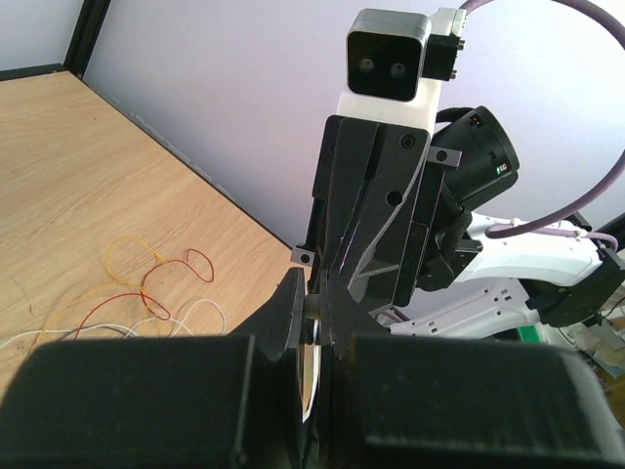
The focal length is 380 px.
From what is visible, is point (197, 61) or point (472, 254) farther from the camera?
point (197, 61)

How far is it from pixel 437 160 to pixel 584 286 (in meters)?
0.318

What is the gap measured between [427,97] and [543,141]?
21.73 inches

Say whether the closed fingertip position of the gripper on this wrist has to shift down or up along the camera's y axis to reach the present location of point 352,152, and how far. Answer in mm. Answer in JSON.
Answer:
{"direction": "up", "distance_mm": 62}

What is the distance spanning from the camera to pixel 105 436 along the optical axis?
29 mm

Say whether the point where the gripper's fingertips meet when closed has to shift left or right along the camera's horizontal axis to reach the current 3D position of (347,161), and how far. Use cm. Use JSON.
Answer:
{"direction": "right", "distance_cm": 2.5}

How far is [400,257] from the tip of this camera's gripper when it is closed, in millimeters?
86

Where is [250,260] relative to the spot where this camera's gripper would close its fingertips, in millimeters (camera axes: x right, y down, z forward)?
(-110, 29, 565)

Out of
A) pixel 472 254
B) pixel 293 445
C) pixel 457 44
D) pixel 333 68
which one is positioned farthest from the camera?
pixel 333 68

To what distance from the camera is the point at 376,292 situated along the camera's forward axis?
222 mm

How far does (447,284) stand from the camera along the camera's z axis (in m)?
0.333

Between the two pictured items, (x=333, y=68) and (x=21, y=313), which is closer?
(x=21, y=313)

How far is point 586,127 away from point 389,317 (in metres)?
0.526

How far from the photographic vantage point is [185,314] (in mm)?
557

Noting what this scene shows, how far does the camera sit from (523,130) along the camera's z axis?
0.648 metres

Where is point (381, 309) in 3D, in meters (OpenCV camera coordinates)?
(0.039, 0.042, 0.219)

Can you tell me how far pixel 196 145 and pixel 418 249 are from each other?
0.707m

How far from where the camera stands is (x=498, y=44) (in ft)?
1.959

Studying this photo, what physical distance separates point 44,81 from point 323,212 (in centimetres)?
70.5

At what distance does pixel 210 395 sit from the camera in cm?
3.1

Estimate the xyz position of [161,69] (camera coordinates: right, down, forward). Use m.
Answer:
(-0.303, -0.331, 0.760)

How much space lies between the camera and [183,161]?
82.3 centimetres

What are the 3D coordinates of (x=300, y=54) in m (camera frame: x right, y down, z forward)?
(-0.023, -0.325, 0.684)

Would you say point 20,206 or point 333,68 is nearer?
point 20,206

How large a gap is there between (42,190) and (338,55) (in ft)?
1.688

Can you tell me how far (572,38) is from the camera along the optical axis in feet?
1.869

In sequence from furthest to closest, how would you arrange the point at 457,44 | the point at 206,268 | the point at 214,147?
1. the point at 214,147
2. the point at 206,268
3. the point at 457,44
